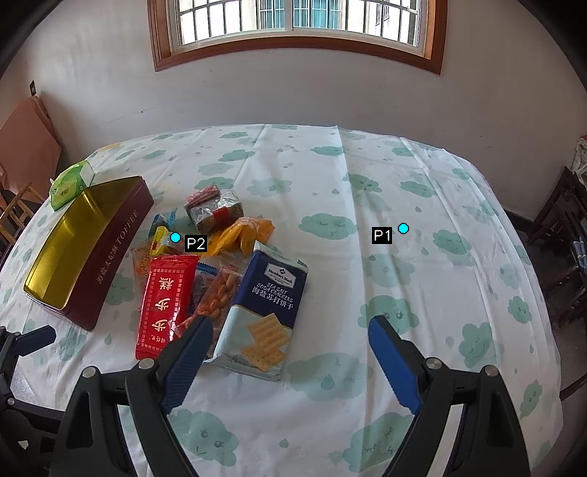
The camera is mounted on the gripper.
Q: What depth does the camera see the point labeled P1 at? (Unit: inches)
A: 10.8 inches
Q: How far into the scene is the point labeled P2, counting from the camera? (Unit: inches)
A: 8.9 inches
